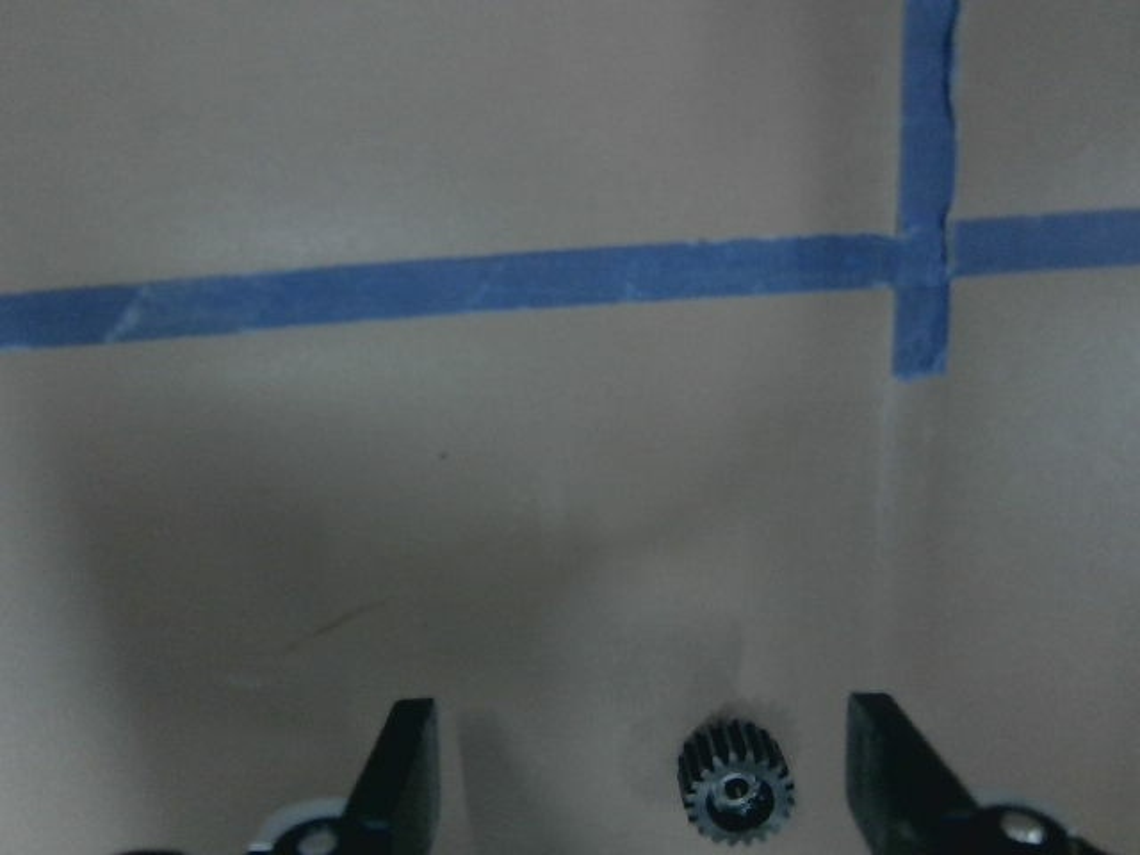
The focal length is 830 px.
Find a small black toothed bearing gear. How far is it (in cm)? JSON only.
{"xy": [738, 791], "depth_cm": 16.6}
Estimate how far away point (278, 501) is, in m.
0.155
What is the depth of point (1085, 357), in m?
0.152
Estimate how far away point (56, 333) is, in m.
0.146
